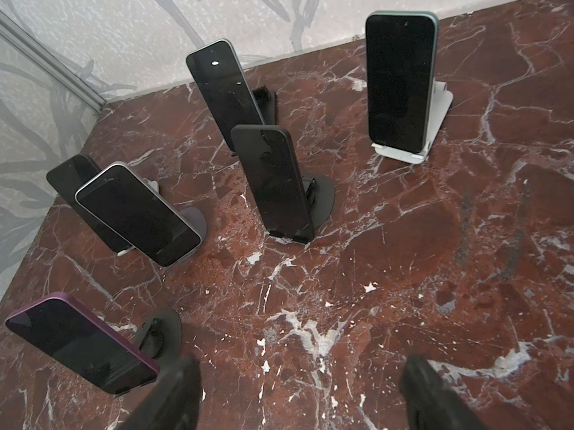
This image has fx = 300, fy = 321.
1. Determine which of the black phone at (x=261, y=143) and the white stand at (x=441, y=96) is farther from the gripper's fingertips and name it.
white stand
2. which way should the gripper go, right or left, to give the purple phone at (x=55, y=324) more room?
right
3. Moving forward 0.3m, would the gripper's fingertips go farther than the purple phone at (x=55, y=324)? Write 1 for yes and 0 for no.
1
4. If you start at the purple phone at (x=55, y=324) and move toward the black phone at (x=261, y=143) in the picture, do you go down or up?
up
